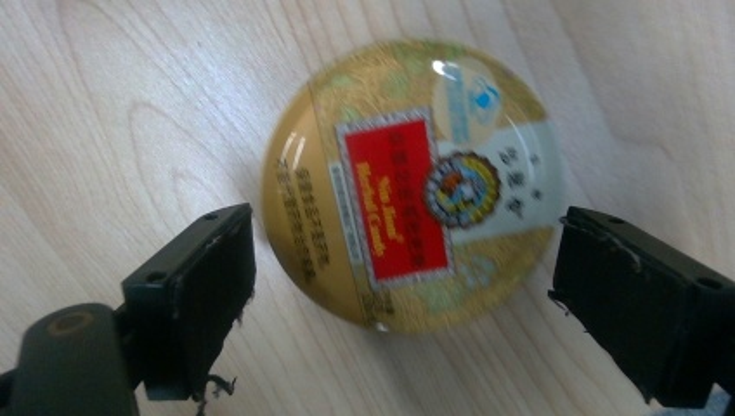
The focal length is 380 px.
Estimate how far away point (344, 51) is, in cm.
9.9
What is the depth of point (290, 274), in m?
0.092
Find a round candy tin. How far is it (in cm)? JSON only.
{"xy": [411, 177], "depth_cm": 8.6}
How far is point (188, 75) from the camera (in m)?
0.100
